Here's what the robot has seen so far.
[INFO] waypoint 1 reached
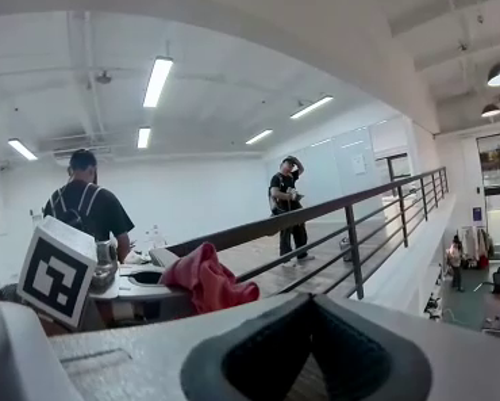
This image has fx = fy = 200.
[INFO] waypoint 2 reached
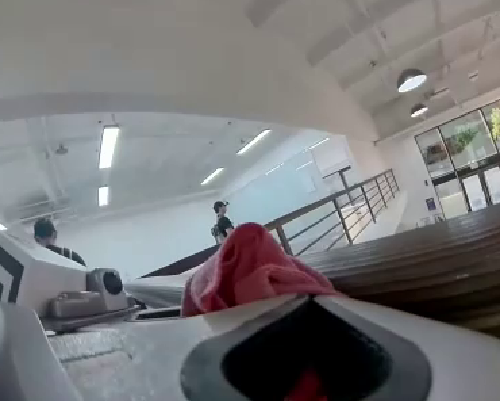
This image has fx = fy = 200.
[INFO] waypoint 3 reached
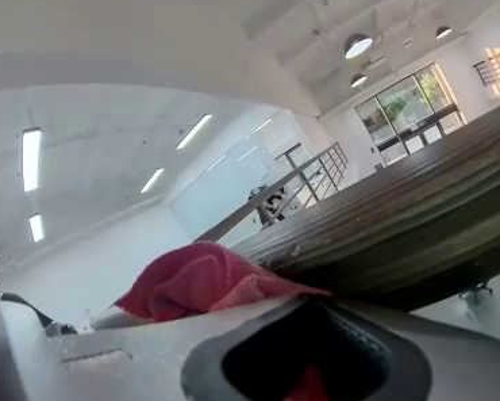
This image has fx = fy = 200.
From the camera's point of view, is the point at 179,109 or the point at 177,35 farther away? point at 179,109
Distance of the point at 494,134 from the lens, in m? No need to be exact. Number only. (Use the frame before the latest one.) 3.2
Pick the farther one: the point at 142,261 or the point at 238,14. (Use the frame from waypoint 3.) point at 142,261
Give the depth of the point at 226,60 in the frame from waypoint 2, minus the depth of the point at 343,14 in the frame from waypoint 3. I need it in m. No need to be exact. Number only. -1.3
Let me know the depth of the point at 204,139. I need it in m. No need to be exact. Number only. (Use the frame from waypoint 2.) 5.5
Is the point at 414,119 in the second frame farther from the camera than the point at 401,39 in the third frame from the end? yes
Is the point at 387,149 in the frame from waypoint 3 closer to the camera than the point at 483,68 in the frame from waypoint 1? no
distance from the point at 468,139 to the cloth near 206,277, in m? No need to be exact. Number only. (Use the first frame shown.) 7.5
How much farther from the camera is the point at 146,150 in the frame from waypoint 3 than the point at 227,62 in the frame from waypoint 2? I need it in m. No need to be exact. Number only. 3.4
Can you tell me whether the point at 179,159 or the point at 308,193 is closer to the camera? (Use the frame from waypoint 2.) point at 308,193
